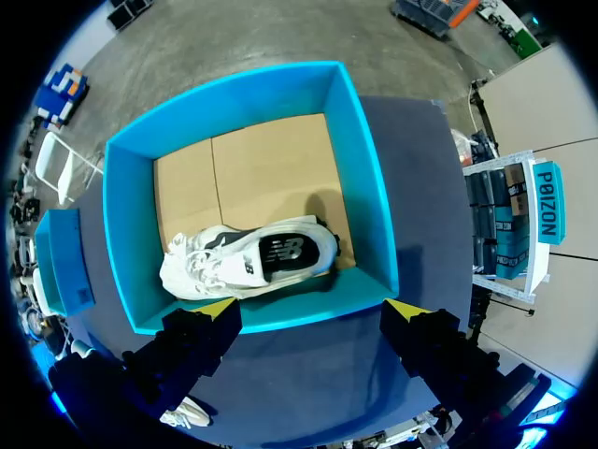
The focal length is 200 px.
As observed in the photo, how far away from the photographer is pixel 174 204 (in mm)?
300

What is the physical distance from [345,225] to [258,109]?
24.2 cm

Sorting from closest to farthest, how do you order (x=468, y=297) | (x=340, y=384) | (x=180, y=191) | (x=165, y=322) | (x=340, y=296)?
(x=165, y=322) → (x=340, y=296) → (x=180, y=191) → (x=340, y=384) → (x=468, y=297)

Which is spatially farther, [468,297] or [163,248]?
[468,297]

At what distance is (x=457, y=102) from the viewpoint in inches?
44.34

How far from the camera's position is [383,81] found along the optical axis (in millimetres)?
1079

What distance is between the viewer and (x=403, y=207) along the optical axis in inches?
13.56

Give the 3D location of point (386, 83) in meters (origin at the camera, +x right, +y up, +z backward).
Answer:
(0.548, 1.081, -1.081)

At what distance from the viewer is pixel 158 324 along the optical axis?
0.659ft

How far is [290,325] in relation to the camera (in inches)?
7.54

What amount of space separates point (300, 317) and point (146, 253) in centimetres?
28.4

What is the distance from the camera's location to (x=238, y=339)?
0.323 metres

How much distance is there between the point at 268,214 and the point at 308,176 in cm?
9.3

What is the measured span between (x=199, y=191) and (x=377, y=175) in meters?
0.291

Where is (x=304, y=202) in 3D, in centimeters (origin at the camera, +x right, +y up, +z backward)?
(-1.3, 4.6, -32.4)

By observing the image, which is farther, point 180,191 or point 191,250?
point 180,191

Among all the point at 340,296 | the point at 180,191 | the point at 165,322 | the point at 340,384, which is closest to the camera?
the point at 165,322

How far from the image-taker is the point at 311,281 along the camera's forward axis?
0.305 meters

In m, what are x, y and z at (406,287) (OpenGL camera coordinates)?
(0.190, -0.115, -0.351)

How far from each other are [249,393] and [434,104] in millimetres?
834

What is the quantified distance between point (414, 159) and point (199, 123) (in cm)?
40.0

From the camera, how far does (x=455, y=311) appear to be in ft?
1.212

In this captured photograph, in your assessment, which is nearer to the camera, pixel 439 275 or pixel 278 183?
pixel 278 183
